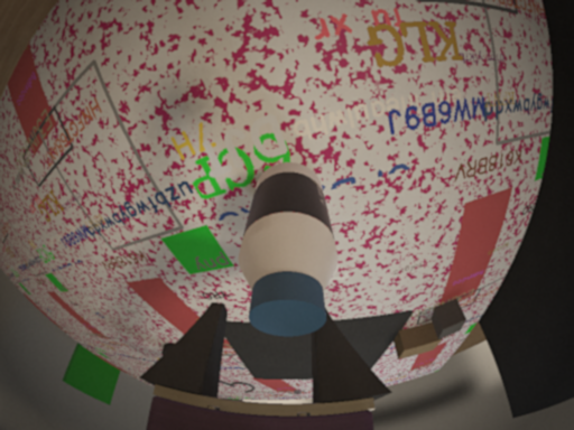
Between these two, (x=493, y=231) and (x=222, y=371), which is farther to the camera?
(x=222, y=371)

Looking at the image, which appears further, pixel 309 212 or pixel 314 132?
pixel 314 132

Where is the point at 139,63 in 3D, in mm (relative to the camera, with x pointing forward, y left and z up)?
(104, 95, 98)

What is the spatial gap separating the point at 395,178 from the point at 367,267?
0.093 m

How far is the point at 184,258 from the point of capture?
0.203m

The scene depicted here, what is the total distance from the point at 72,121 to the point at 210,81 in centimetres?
13.2

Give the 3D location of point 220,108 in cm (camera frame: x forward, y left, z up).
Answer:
(12.6, 4.1, 6.5)

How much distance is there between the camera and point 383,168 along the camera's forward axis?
148 mm

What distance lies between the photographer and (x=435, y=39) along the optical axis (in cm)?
9.3

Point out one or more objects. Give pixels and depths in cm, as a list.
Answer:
- block (447,318): 23.7 cm
- box (416,340): 27.0 cm
- bottle (288,251): 8.8 cm

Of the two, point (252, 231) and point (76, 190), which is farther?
point (76, 190)

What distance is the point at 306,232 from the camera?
9.3 centimetres

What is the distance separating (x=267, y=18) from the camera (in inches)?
3.74

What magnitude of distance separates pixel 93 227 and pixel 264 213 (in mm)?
212

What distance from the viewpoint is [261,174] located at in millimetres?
153

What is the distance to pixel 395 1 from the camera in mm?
83

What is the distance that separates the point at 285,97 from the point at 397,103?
70 mm

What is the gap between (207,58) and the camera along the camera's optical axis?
0.108 meters
